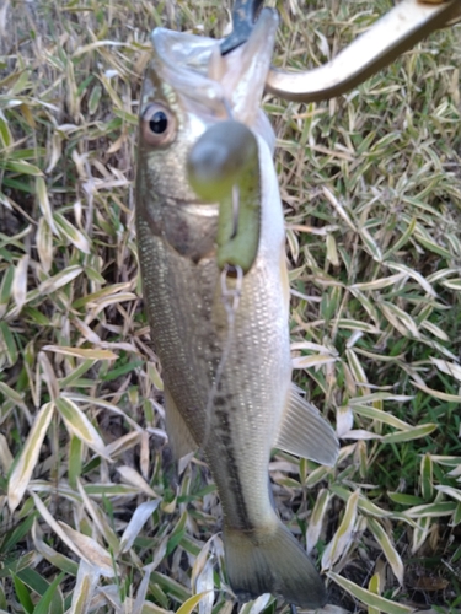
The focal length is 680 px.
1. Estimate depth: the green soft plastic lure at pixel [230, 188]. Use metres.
Its depth is about 0.243 m.
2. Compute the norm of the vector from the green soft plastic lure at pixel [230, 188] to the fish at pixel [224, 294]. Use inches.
It's about 2.0 in.
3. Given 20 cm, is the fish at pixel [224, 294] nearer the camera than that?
no
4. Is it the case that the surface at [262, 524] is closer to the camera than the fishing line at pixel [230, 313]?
no
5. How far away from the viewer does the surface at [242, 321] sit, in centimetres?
Maybe 30.6 cm.
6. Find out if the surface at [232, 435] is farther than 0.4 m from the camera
no
